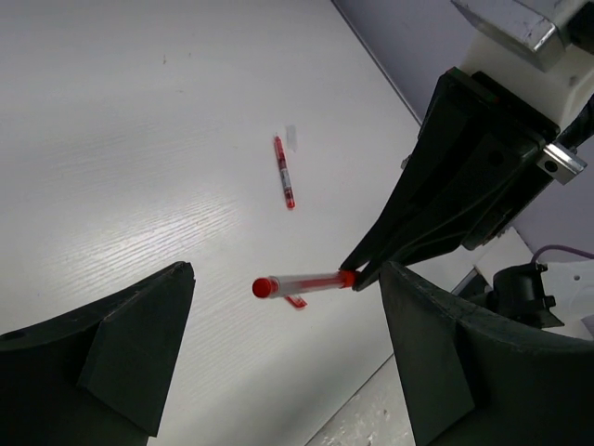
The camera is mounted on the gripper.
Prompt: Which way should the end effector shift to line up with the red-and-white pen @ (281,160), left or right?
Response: left

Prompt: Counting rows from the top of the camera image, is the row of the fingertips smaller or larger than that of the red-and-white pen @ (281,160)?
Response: larger

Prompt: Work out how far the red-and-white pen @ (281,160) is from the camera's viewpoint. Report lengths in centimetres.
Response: 52.4 cm

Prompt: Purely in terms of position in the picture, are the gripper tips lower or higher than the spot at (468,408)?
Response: higher

